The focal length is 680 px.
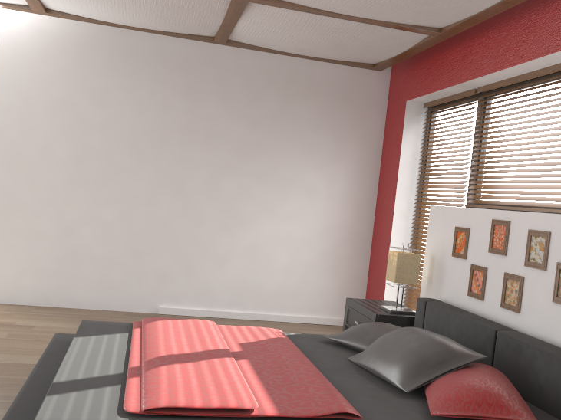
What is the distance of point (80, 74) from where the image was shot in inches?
231

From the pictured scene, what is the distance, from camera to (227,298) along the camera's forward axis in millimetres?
6180

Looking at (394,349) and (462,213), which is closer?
(394,349)

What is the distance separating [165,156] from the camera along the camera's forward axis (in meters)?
6.03

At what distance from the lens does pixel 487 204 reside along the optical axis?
4710mm

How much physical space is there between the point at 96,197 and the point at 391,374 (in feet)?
11.9

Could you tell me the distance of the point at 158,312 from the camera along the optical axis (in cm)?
607

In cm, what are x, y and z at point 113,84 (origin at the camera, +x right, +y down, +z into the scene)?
(-142, -107, 593)

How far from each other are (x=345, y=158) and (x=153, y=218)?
72.0 inches

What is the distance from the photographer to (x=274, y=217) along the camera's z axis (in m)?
6.24

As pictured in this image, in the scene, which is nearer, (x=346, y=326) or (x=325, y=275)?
(x=346, y=326)

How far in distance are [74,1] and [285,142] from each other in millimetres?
2181

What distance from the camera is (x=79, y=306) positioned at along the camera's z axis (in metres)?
5.94

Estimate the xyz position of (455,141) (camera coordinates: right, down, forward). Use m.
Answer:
(1.38, -0.54, 5.30)

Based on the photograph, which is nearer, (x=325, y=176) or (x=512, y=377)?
(x=512, y=377)

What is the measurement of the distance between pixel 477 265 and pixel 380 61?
2341 millimetres

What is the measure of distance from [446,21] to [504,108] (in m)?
0.78

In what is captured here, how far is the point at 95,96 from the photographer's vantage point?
591 cm

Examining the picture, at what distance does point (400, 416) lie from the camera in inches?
105

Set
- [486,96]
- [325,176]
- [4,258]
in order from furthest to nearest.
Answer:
[325,176]
[4,258]
[486,96]

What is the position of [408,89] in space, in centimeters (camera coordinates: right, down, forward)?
(112, -105, 590)

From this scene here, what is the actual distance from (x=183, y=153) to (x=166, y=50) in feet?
2.94

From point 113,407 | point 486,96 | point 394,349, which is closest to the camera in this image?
point 113,407
